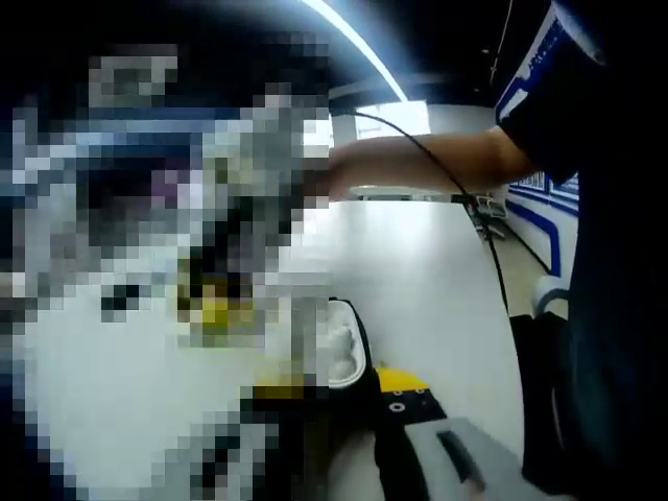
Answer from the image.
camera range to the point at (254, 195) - 15.0 cm
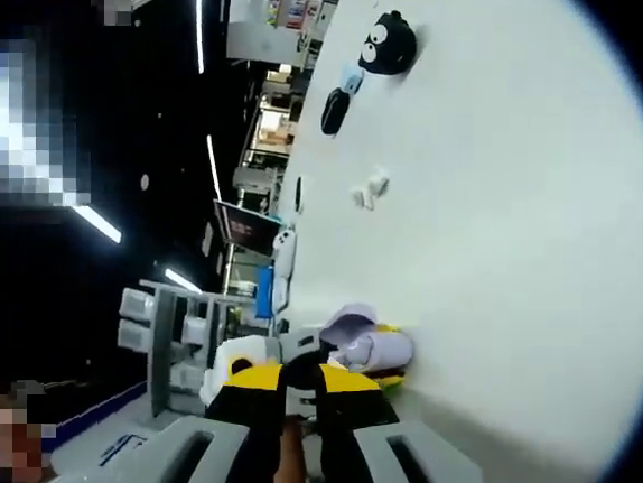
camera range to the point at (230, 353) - 19.1 cm
